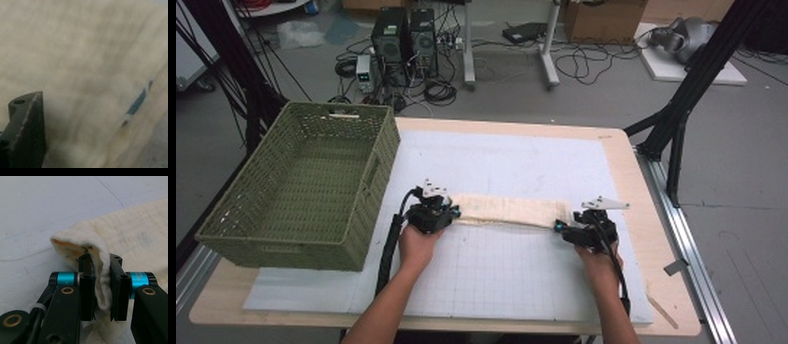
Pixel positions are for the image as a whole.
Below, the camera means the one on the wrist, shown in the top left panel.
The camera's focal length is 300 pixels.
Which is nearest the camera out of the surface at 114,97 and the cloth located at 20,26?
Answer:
the surface at 114,97
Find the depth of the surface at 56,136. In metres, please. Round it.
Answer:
0.09 m
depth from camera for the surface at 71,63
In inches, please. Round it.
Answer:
4 in
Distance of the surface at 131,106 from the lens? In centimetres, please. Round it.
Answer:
9 cm
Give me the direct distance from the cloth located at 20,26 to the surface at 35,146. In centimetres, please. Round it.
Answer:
7 cm
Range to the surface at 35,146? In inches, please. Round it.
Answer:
3 in
